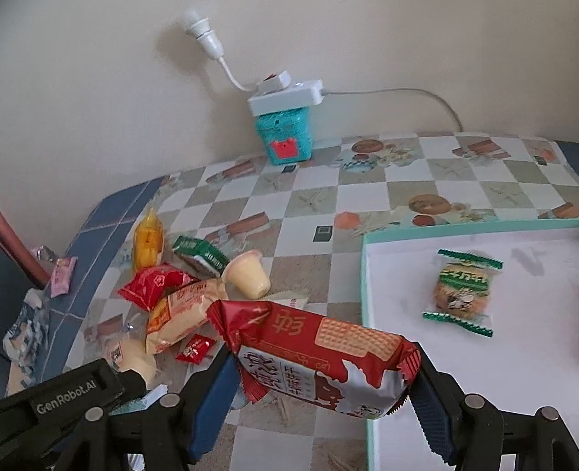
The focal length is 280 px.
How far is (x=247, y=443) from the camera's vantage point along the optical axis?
0.178 metres

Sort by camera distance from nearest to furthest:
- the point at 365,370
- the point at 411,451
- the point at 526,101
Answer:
1. the point at 365,370
2. the point at 411,451
3. the point at 526,101

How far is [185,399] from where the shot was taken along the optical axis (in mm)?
70

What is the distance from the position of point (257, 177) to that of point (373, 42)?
0.296 m

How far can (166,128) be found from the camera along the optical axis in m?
0.522

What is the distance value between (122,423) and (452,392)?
10.4 cm

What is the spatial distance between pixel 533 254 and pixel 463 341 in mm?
140

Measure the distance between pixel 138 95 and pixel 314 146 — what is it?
0.386m

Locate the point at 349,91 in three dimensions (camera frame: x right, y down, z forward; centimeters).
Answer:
(9.4, -24.4, 42.1)

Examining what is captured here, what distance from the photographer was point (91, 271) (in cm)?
42.8

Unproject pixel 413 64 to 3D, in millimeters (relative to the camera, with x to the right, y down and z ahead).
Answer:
(188, -286, 362)

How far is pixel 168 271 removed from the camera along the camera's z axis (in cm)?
29.6

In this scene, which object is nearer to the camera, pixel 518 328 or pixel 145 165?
pixel 518 328

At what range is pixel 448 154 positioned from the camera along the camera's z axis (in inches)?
14.83

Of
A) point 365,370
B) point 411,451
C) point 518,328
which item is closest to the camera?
point 365,370

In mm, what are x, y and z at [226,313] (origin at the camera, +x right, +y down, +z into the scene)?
(-24, 28, 100)

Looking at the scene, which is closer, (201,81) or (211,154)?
(201,81)

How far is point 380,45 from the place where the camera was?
35.2cm

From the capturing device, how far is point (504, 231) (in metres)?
0.230

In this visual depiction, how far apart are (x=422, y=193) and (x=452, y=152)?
126mm

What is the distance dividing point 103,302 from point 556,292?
581mm

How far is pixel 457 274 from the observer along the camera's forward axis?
0.208 metres

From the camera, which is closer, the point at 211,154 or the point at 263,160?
the point at 263,160
